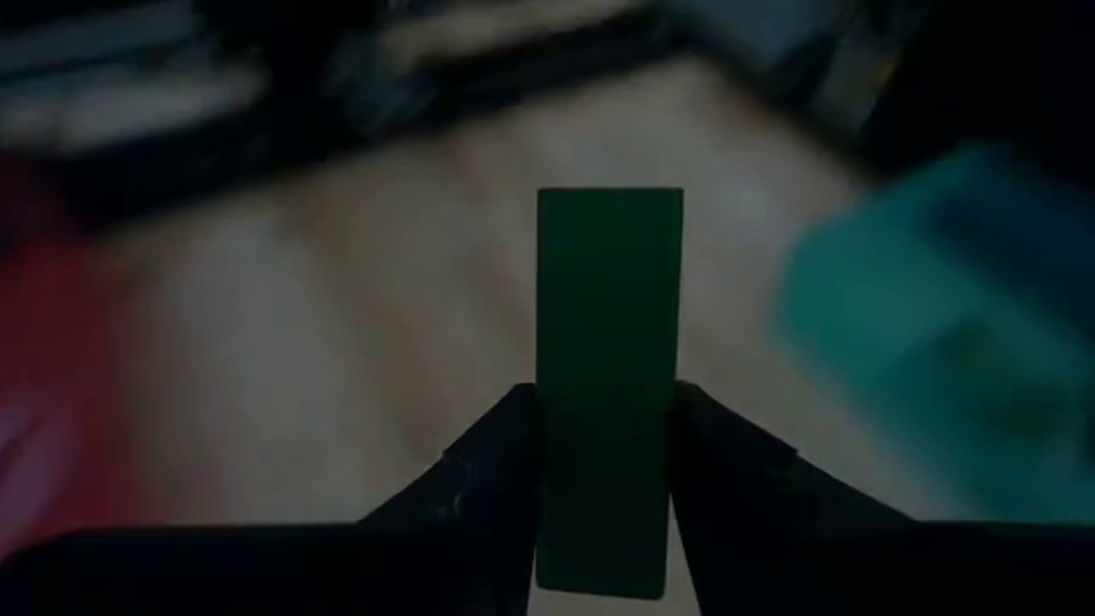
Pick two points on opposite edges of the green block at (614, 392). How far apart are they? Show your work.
True size ≈ 2.3 cm
Edges: (537, 391), (672, 394)
Size in pixels = √((672 − 537)² + (394 − 391)²) = 135 px
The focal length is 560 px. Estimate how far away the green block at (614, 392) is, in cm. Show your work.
Distance from the camera = focal length × true size ÷ size in pixels = 560 × 2.3 ÷ 135 = 9.5 cm
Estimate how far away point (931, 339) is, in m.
0.30
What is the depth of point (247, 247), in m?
0.36
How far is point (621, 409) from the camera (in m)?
0.10
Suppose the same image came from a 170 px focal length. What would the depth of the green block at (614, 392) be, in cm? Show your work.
Distance from the camera = focal length × true size ÷ size in pixels = 170 × 2.3 ÷ 135 = 2.9 cm
